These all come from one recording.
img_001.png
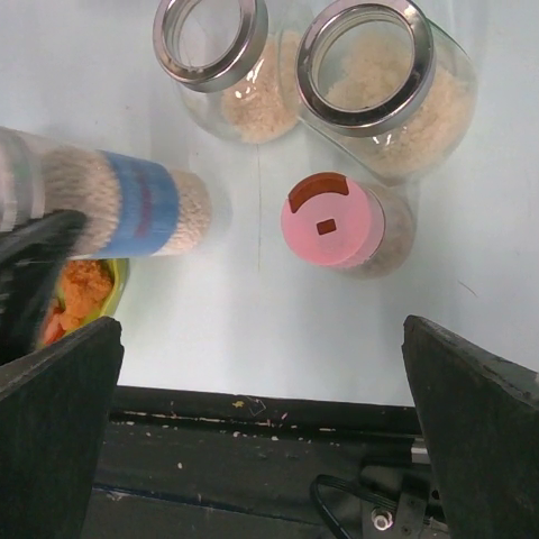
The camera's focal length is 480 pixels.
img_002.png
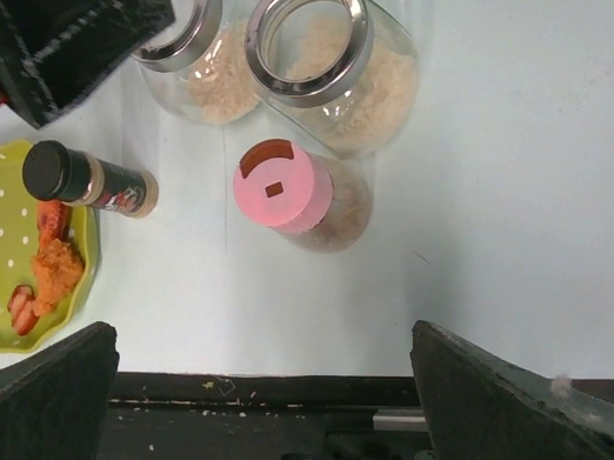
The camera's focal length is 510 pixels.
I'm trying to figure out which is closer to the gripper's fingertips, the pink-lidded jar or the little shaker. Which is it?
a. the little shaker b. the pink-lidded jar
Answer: b
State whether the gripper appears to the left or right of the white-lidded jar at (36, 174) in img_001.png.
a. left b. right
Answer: b
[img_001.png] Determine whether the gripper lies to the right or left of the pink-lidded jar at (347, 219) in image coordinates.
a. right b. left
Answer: b
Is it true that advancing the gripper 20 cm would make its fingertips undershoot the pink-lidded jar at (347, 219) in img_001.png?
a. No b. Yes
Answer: a
